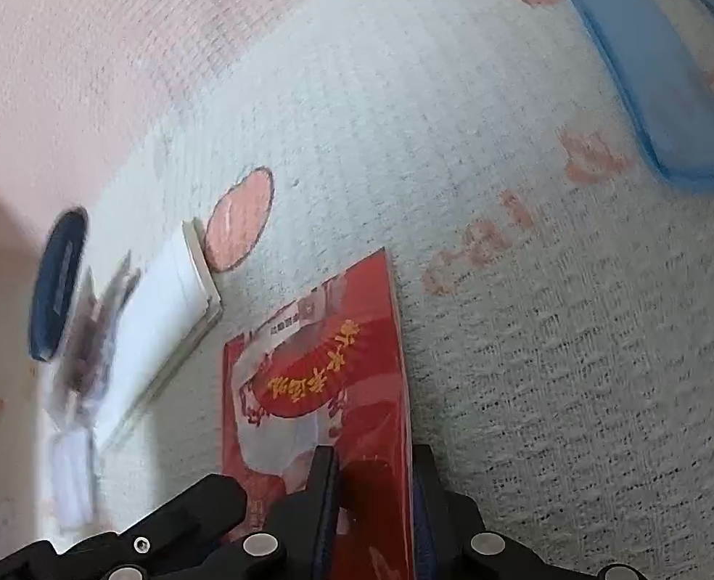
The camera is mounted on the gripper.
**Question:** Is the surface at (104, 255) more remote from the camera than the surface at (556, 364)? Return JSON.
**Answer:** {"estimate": true}

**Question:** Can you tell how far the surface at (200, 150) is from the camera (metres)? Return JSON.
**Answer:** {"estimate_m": 0.268}

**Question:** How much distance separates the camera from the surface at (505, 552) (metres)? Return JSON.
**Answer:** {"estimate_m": 0.069}

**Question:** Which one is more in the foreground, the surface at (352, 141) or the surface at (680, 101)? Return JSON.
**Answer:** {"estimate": "surface at (680, 101)"}

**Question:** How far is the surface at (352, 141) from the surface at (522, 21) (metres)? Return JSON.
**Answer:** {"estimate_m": 0.088}

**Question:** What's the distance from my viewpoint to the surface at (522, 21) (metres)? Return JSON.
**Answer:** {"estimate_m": 0.146}

